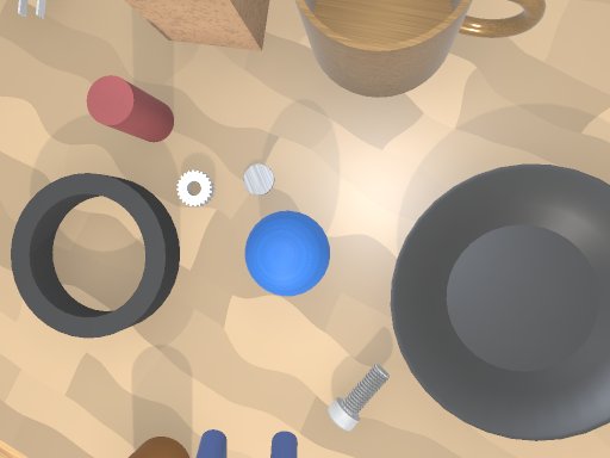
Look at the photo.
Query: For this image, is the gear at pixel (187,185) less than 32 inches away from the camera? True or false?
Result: true
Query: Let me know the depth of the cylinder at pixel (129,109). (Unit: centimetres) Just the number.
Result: 28.1
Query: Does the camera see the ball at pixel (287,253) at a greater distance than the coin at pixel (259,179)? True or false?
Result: false
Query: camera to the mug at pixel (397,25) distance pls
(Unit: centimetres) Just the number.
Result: 31.6
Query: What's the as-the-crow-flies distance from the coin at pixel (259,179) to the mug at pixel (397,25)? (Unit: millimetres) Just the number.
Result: 125
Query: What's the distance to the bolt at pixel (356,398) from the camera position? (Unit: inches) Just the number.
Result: 12.2
